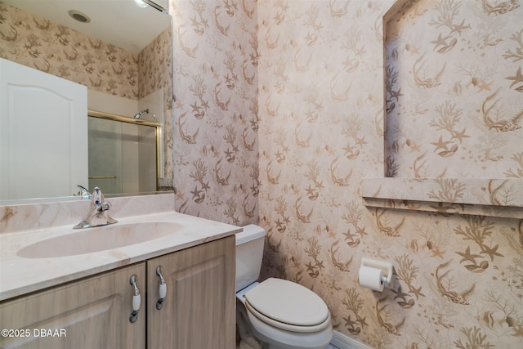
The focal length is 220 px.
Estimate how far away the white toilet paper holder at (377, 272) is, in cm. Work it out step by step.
Edge pixels: (358, 271), (392, 278)
Actual size ≈ 18.0 cm
Size in pixels = sqrt((392 - 358)^2 + (278 - 271)^2) = 35 px
Distance = focal length * actual size / size in pixels = 220 * 18.0 / 35 = 113.1 cm
